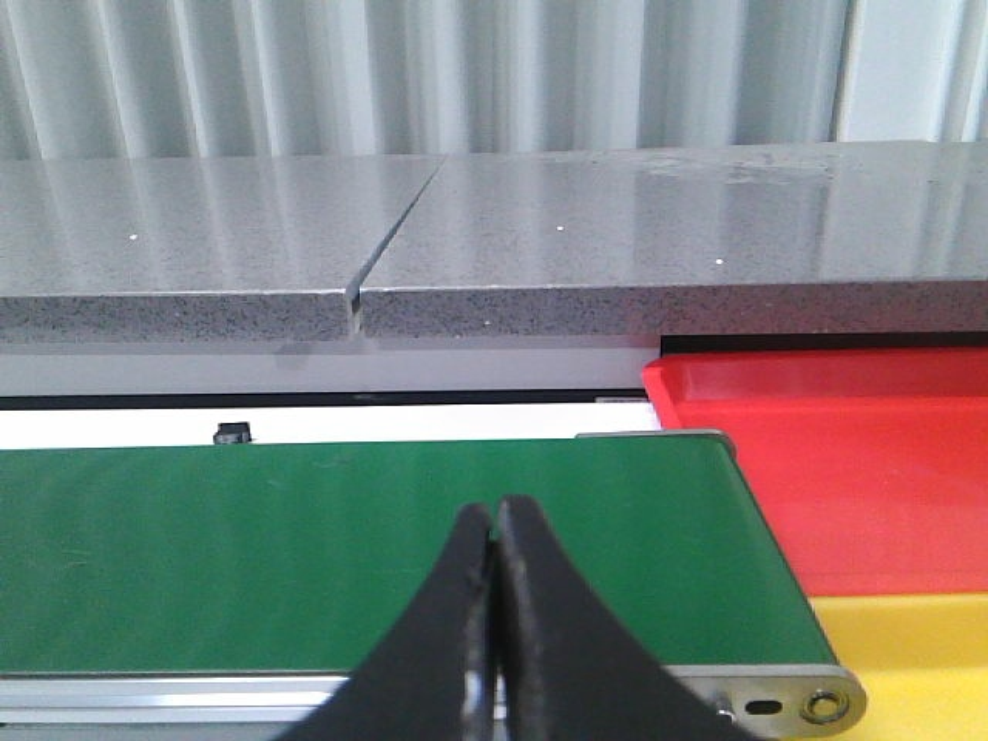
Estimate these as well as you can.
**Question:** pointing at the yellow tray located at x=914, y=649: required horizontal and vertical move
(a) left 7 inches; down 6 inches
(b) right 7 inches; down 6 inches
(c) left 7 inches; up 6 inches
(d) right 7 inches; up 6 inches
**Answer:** b

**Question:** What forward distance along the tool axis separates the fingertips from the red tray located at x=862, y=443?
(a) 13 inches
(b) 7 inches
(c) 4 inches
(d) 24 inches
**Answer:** a

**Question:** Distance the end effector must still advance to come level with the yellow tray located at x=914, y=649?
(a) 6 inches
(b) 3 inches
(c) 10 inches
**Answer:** a

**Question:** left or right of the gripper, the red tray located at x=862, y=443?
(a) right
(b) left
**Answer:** a

